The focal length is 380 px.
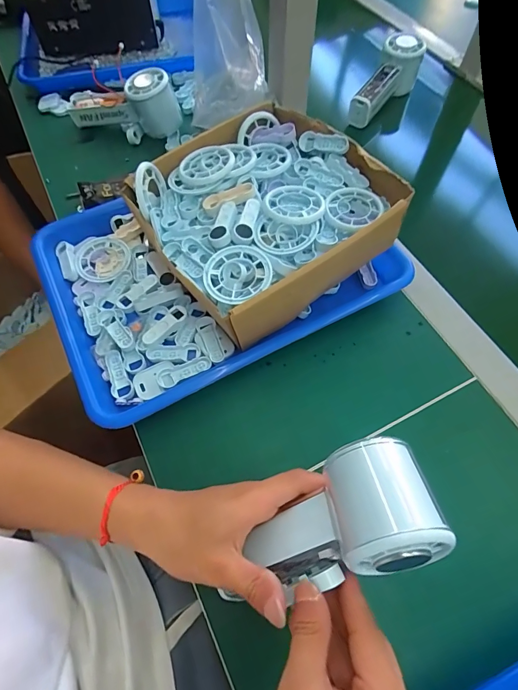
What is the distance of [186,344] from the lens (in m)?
0.363

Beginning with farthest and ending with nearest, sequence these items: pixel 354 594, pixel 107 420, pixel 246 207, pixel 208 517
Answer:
pixel 246 207 > pixel 107 420 > pixel 208 517 > pixel 354 594

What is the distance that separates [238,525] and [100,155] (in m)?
0.537

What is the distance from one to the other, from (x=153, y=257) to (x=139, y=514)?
26.3cm

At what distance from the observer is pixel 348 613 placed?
0.658ft

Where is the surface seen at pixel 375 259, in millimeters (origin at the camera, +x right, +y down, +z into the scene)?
(120, -88, 386)

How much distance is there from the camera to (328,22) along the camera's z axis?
967mm

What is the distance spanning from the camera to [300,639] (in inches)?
7.66

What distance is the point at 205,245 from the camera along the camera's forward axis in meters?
0.341

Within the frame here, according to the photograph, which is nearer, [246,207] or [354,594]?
[354,594]

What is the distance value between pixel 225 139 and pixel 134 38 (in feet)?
1.226

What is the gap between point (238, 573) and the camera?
0.735 feet

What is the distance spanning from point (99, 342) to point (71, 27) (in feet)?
1.795

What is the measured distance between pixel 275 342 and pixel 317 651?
0.710 feet

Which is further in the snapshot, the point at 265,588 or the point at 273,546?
the point at 273,546

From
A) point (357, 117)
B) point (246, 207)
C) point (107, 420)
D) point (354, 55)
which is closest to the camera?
point (107, 420)

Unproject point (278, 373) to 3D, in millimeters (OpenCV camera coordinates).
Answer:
(19, 27, 359)

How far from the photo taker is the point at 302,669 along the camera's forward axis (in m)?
0.183

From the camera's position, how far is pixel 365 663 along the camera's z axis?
180 mm

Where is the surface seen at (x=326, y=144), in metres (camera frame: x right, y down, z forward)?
(0.066, -0.199, 0.373)

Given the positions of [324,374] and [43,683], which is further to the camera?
[324,374]

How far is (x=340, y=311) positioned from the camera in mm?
352

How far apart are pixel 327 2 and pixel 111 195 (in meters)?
0.880
